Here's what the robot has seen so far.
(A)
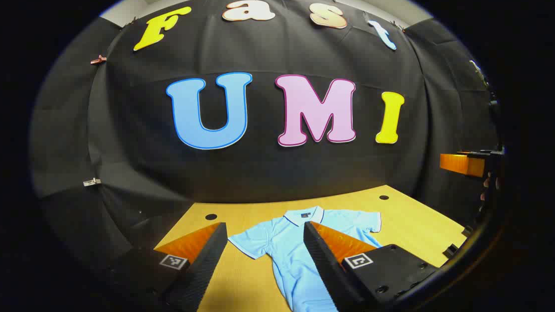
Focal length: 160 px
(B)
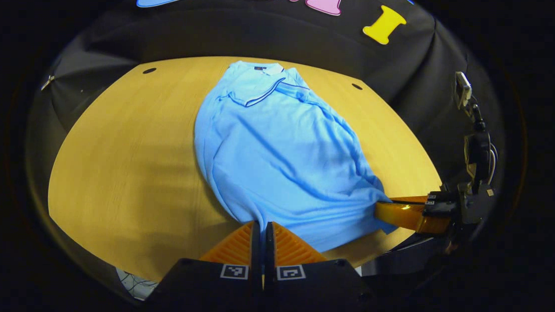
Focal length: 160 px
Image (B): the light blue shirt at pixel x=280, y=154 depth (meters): 0.239
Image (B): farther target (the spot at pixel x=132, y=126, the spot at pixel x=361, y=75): spot at pixel x=361, y=75
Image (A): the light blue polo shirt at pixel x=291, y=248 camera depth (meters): 0.411
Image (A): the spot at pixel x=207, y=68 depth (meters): 0.490
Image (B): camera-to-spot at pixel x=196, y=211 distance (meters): 0.161
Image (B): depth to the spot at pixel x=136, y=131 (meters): 0.204
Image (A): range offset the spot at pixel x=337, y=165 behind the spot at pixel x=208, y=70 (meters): 0.195
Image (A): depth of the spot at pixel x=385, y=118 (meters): 0.644
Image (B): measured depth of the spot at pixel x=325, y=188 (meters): 0.219
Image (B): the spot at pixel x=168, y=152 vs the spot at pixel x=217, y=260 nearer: spot at pixel x=217, y=260
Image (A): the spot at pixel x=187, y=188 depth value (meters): 0.634
